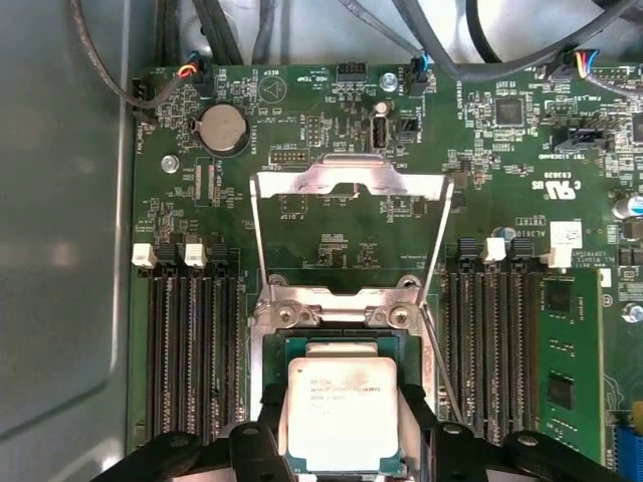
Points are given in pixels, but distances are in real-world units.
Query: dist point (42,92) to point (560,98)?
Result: I'd say 196 mm.
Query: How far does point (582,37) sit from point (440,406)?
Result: My estimate is 160 mm.
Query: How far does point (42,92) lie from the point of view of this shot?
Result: Its depth is about 122 mm.
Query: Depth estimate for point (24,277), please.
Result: It's about 114 mm away.
